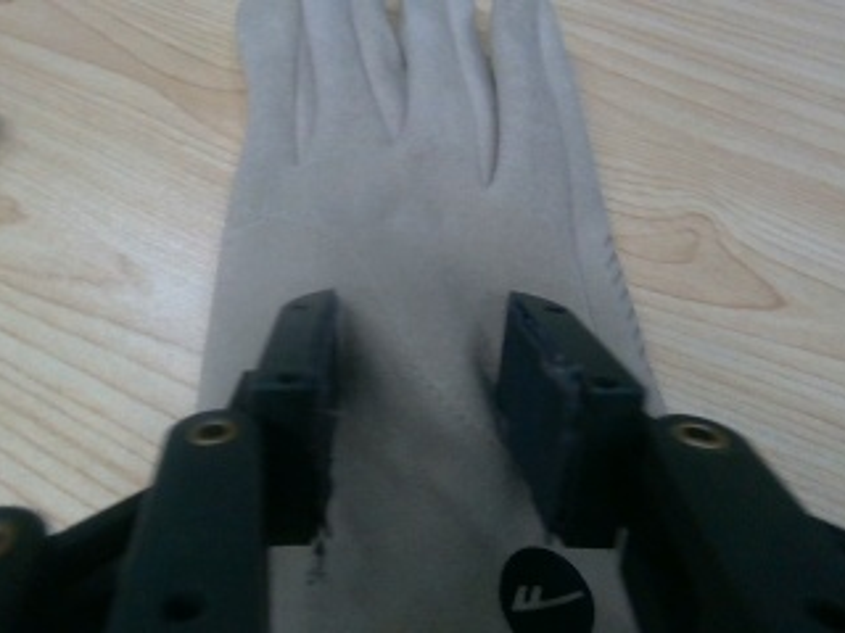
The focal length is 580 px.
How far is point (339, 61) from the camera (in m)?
0.131
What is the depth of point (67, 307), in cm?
12.3
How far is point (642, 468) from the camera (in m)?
0.065
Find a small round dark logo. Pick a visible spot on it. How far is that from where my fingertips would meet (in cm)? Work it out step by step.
Where the fingertips would meet: at (408, 349), depth: about 11.2 cm
Small round dark logo: at (545, 592), depth: about 7.4 cm
Ahead = object depth - fingertip depth = 7.4 - 11.2 = -3.8 cm
Right of the fingertips: about 1.5 cm
Down from the fingertips: about 2.9 cm
Distance = sqrt(ahead^2 + right^2 + down^2) = sqrt((-3.8)^2 + 1.5^2 + 2.9^2) = 5.0 cm
